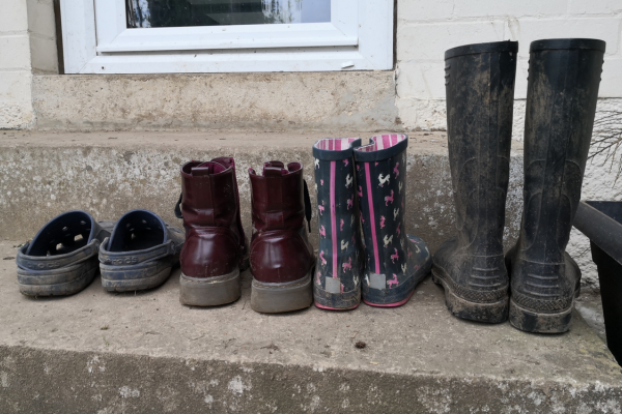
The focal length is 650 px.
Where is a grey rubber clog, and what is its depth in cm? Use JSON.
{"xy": [61, 256], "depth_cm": 89.4}
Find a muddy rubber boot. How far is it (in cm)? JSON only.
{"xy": [553, 180], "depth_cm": 76.8}
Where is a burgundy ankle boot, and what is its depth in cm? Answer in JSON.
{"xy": [280, 239], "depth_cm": 84.6}
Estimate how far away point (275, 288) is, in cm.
83.5
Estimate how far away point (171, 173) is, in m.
1.09
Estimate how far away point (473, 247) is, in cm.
81.7
